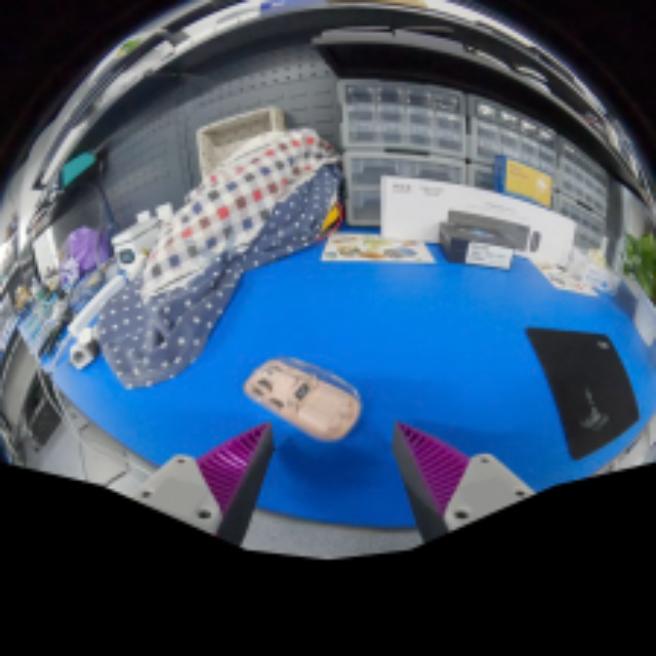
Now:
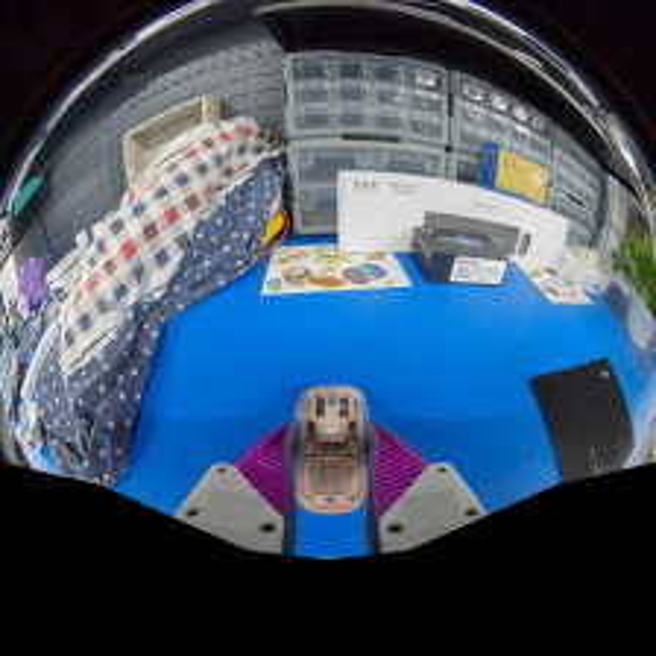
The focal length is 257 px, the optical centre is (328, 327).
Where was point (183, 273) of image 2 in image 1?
[261, 238]
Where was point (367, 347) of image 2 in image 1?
[398, 293]
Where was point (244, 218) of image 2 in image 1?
[310, 205]
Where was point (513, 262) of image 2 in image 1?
[525, 256]
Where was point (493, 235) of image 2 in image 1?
[506, 232]
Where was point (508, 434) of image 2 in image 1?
[503, 356]
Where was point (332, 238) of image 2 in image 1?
[376, 230]
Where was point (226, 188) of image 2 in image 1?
[298, 182]
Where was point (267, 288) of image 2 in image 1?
[325, 257]
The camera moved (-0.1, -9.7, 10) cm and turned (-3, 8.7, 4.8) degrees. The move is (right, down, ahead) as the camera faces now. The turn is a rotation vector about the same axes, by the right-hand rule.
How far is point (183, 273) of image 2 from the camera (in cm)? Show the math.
Same point in image 1: (261, 238)
Lens distortion: too large to triangulate
Depth ~ 30.7 cm
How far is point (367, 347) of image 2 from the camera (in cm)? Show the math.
Same point in image 1: (398, 293)
Lens distortion: small
Without the rotation = (398, 293) rotated by (3, -8.7, -4.8) degrees = (354, 276)
Parallax in y = 276 - 347 = -71 px
Pixels from centre = 276 - 327 = -51 px
Depth = (focal length * move down - pixels from centre * move ahead) / parallax = (257 * (-9.7) - (-51) * 10) / (-71) = (-2492.9 - (-510)) / (-71) = -1982.9 / (-71) = 27.9 cm
